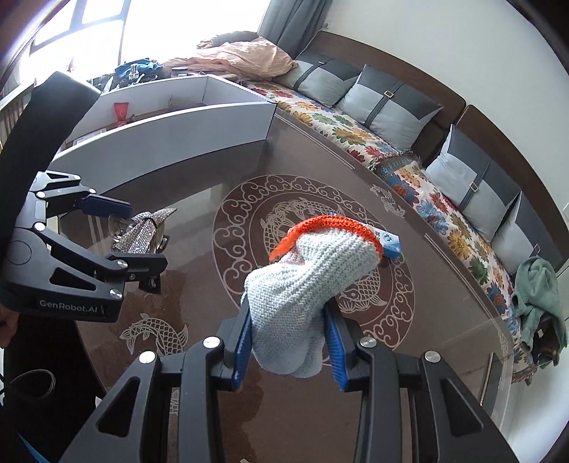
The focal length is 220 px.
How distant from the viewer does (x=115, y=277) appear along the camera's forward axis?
98 mm

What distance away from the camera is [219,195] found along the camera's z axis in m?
0.335

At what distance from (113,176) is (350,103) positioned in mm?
1360

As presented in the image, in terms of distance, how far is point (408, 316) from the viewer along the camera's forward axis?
304 millimetres

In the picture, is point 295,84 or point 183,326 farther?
point 295,84

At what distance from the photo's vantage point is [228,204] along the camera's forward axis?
12.97 inches

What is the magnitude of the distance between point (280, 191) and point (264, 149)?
149 mm

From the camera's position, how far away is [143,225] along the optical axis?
151 mm

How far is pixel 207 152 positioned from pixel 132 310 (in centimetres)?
33.0

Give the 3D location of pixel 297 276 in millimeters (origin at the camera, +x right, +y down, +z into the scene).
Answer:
(4, 14, 96)

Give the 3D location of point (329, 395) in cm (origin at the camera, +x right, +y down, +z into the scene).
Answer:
(4.7, 17.1, 20.3)

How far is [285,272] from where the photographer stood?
0.100 m

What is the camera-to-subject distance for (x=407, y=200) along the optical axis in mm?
773

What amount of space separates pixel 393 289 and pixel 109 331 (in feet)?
1.328

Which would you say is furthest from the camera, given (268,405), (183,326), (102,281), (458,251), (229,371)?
(458,251)

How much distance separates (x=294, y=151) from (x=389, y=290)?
380mm

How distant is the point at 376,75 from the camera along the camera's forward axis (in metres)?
1.009

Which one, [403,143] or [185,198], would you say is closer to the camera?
[185,198]

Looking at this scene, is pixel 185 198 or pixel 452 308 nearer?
pixel 185 198

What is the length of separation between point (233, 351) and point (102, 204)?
0.568 ft

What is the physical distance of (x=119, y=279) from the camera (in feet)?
0.330

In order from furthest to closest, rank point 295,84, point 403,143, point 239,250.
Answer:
1. point 295,84
2. point 403,143
3. point 239,250

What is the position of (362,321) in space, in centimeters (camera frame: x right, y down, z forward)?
(10.1, 10.5, 27.5)
